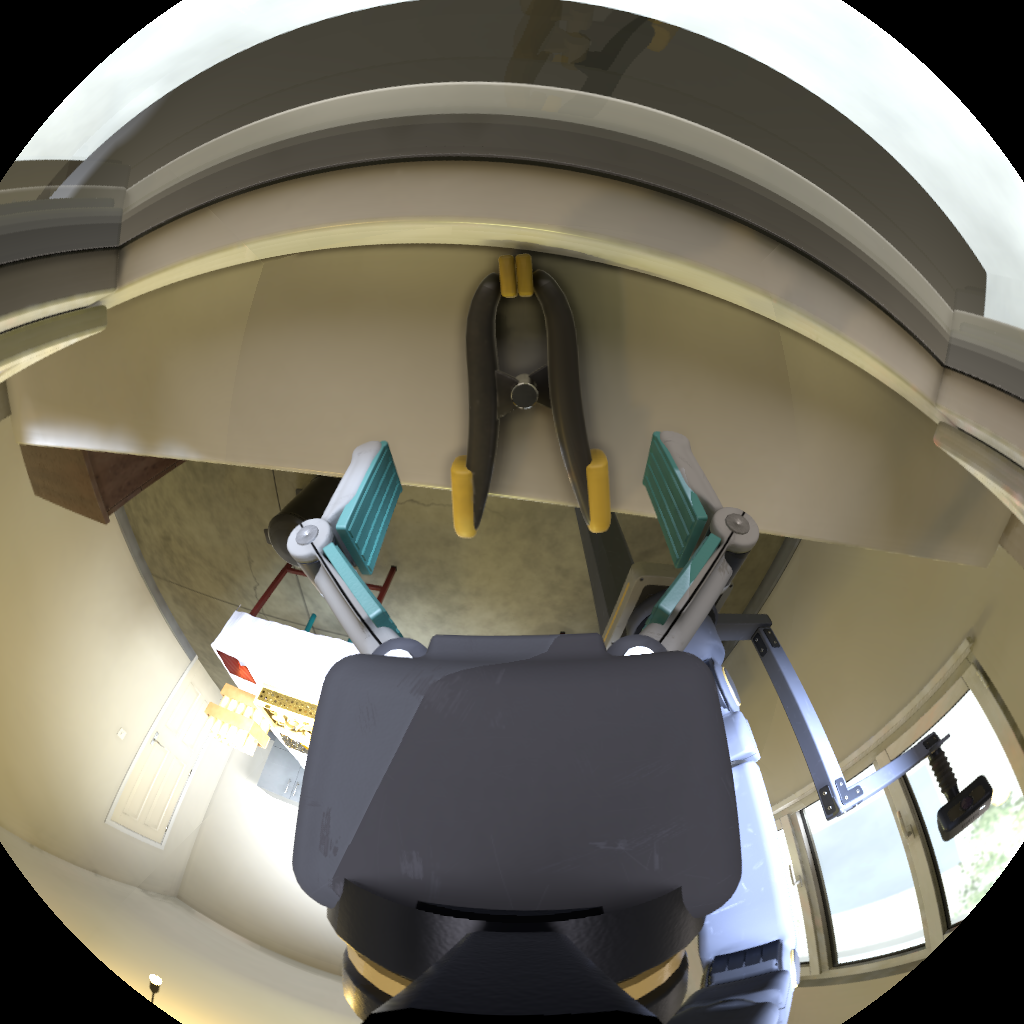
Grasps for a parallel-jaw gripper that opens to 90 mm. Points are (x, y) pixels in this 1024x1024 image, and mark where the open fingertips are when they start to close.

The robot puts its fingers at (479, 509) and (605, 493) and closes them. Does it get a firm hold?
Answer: No

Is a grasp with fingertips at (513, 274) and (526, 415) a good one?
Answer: No

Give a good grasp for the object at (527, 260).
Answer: [[450, 407], [602, 398]]

